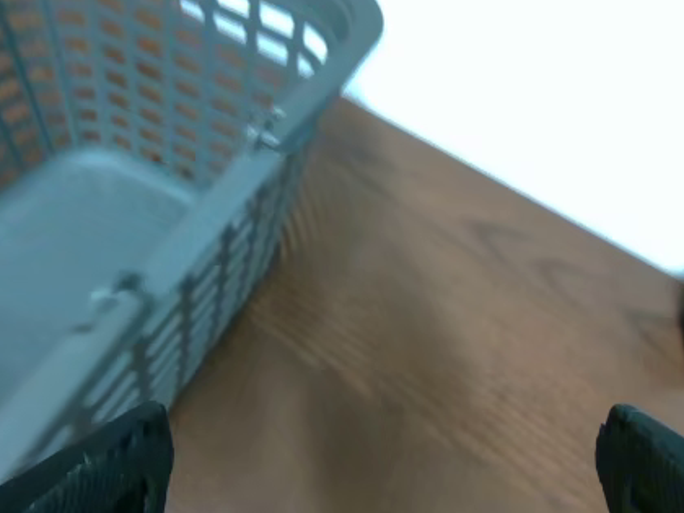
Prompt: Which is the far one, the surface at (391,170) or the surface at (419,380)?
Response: The surface at (391,170)

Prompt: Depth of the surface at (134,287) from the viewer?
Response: Approx. 207 millimeters

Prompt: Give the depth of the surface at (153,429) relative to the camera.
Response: Approx. 98 millimeters

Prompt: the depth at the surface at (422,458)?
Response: Approx. 454 millimeters

